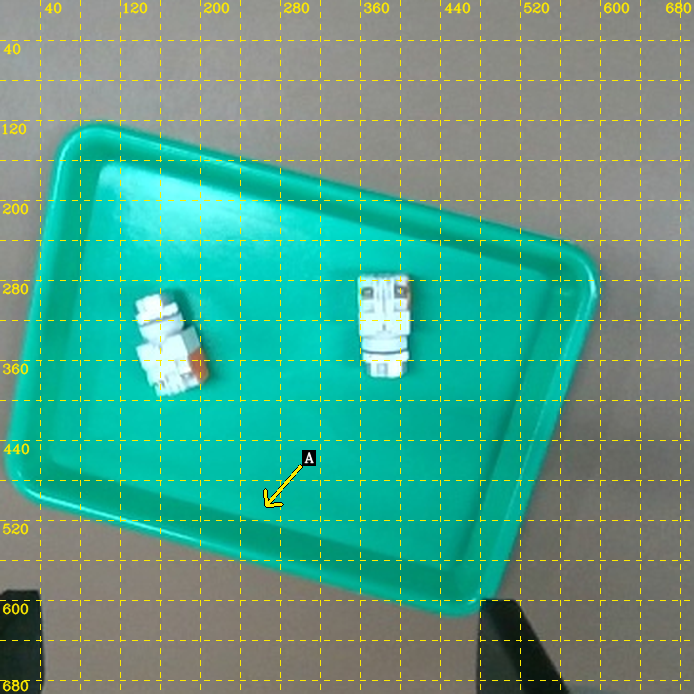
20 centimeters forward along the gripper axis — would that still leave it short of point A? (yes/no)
Yes.
